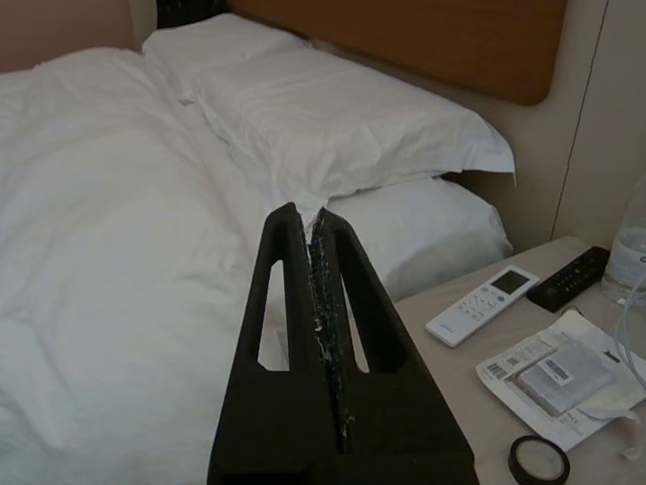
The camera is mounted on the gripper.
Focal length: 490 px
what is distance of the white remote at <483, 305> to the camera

It's 711 millimeters away.

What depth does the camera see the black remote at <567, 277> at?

Approximately 752 millimeters.

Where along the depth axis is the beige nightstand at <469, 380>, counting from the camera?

It's about 626 millimeters away.

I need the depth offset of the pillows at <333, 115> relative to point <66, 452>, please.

365 millimeters more distance.

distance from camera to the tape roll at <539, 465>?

Approximately 523 millimeters.

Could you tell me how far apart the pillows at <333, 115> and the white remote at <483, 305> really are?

422 millimeters

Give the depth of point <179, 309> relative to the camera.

About 596 millimeters from the camera.

